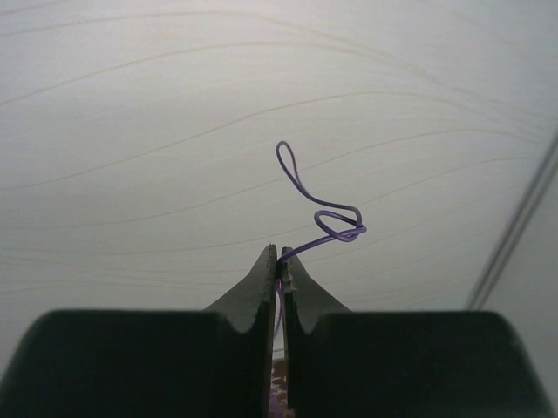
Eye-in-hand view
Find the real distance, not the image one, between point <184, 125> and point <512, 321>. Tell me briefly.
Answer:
The distance from point <184, 125> to point <512, 321> is 0.874 meters.
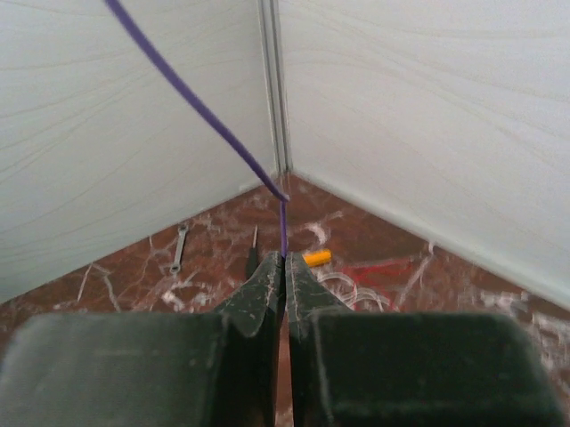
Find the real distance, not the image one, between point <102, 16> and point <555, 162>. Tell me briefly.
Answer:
The distance from point <102, 16> to point <555, 162> is 0.707 meters.
